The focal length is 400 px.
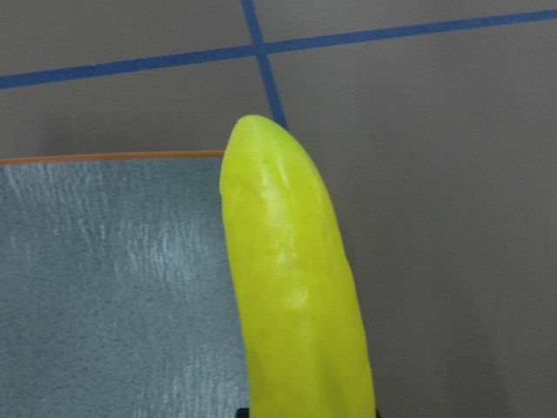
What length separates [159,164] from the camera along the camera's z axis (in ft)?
0.820

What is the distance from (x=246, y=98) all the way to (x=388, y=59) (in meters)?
0.138

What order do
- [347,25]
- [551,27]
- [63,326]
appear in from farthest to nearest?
[551,27] → [347,25] → [63,326]

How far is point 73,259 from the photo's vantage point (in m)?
0.236

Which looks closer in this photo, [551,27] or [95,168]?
[95,168]

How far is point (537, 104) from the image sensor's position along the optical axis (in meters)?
0.391

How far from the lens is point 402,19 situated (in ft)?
1.242

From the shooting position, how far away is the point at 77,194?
0.789 feet

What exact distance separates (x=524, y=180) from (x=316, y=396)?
32.6 cm

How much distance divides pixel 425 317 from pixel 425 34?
259mm

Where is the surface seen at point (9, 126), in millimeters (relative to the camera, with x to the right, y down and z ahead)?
(-199, -62, 297)

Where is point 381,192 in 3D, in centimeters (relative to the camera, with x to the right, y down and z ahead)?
(8.8, -1.6, 34.5)

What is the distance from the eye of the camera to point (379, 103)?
359mm

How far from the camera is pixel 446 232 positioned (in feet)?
1.147

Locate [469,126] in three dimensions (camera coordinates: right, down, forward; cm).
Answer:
(17.6, -7.8, 37.2)

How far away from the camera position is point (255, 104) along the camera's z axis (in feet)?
1.103

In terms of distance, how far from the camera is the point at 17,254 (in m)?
0.228

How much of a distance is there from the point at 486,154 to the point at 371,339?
0.656 feet

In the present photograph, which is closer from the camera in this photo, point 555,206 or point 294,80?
point 294,80

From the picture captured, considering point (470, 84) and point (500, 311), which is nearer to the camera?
point (500, 311)

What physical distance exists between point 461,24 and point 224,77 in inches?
9.45

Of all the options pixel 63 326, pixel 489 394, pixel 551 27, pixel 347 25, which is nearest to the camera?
pixel 63 326

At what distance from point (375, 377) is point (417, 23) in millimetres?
319
